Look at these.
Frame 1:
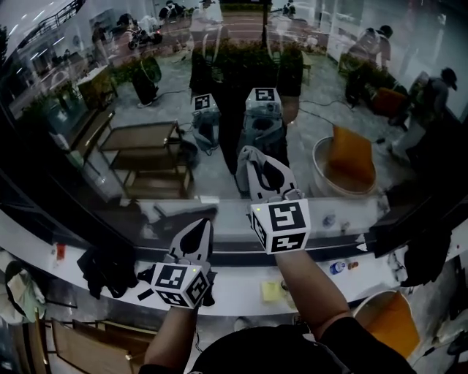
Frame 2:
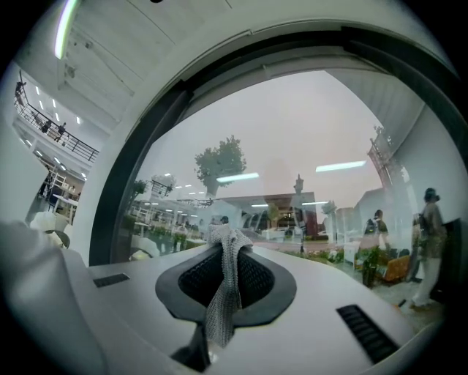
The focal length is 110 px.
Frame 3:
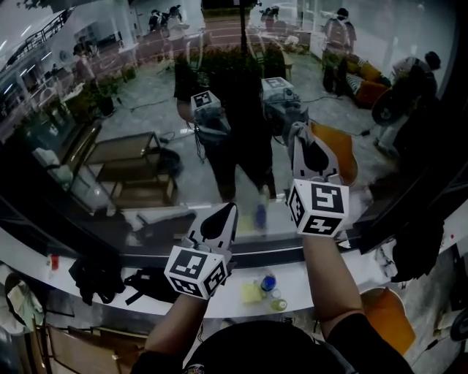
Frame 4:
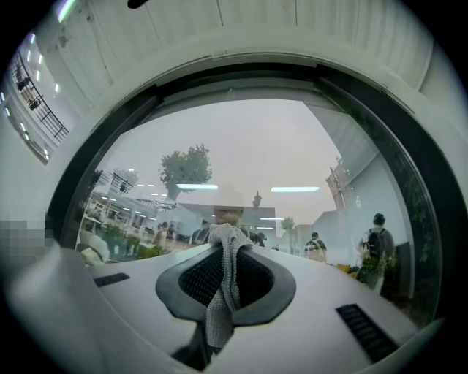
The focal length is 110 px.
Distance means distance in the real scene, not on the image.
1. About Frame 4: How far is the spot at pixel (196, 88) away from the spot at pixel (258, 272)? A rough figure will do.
53 inches
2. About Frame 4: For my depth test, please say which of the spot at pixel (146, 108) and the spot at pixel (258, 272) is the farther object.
The spot at pixel (146, 108)
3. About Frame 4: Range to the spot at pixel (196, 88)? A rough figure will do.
33 inches
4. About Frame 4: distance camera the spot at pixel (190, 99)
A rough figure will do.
34 inches
